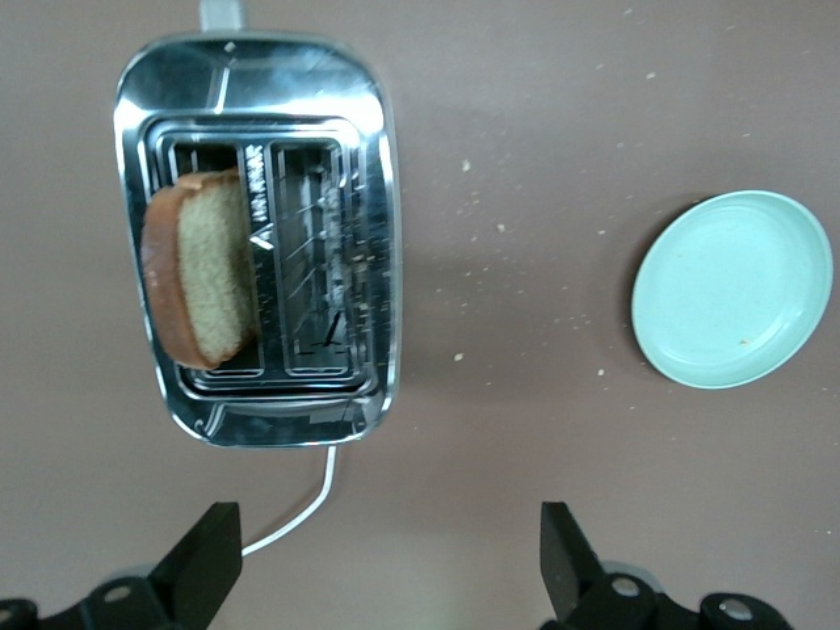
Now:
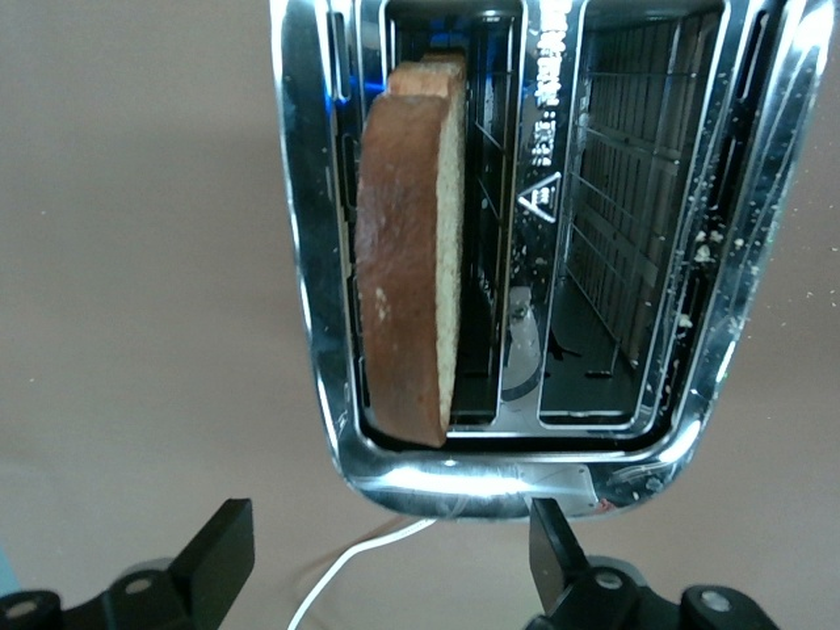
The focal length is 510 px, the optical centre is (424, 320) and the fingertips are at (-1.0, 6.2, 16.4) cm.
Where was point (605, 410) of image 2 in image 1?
[333, 366]
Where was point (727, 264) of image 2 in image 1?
[370, 270]
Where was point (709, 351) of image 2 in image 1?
[375, 320]
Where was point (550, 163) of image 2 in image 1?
[264, 219]
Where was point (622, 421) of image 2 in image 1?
[347, 375]
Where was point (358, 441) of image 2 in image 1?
[181, 392]
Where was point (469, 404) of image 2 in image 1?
[246, 363]
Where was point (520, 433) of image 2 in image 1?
[279, 380]
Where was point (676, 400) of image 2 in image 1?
[369, 356]
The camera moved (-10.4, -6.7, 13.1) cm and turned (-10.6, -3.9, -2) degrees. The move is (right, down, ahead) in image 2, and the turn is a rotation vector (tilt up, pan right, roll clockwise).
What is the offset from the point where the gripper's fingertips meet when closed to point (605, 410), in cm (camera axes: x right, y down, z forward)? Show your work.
Match in image 1: (333, 366)
Lens distortion: small
Without the rotation = (333, 366) rotated by (10.6, 3.9, 2) degrees = (369, 269)
Disparity in x = 369 - 605 = -236 px
Pixels from centre = 369 - 424 = -55 px
Depth = (focal length × move right - pixels from centre × move ahead) / disparity = (510 × (-10.4) - (-55) × 13.1) / (-236) = (-5304 - (-720.5)) / (-236) = -4583.5 / (-236) = 19.4 cm
Right of the camera = (x - centre x) × depth / focal length = (605 - 424) × 19.4 / 510 = 6.9 cm
Down from the camera = (y - centre y) × depth / focal length = (410 - 320) × 19.4 / 510 = 3.4 cm
Offset = (right, down, depth) - fingertips = (6.9, 3.4, 19.4) - (-1.0, 6.2, 16.4) = (7.9, -2.8, 3.0) cm
If I closed now, would that point be between the fingertips? no
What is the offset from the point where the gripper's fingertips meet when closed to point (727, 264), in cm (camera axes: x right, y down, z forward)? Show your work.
Match in image 1: (370, 270)
Lens distortion: small
Without the rotation = (370, 270) rotated by (10.6, 3.9, 2) degrees = (407, 171)
Disparity in x = 407 - 727 = -320 px
Pixels from centre = 407 - 424 = -17 px
Depth = (focal length × move right - pixels from centre × move ahead) / disparity = (510 × (-10.4) - (-17) × 13.1) / (-320) = (-5304 - (-222.7)) / (-320) = -5081.3 / (-320) = 15.9 cm
Right of the camera ≈ 9.6 cm
Down from the camera ≈ -1.8 cm
Offset = (right, down, depth) - fingertips = (9.6, -1.8, 15.9) - (-1.0, 6.2, 16.4) = (10.6, -8.0, -0.5) cm
If I closed now, would that point be between the fingertips? no
